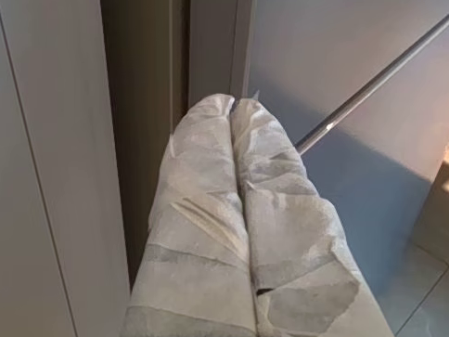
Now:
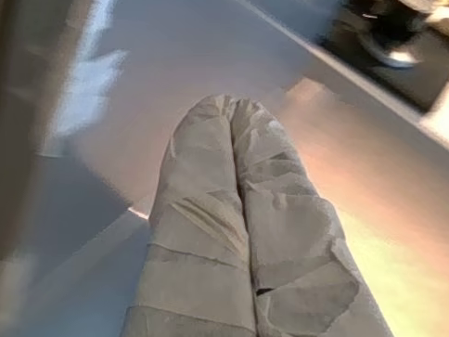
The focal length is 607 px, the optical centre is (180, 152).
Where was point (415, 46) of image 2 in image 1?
out of view
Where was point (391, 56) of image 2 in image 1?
out of view
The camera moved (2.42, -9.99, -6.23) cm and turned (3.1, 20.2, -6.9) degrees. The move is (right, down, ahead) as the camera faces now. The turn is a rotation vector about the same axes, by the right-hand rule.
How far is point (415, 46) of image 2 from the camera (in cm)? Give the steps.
Match in image 1: out of view, so can't triangulate
Depth by eye ≈ 111.9 cm
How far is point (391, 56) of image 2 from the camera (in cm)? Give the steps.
Match in image 1: out of view, so can't triangulate
Depth by eye ≈ 101.4 cm
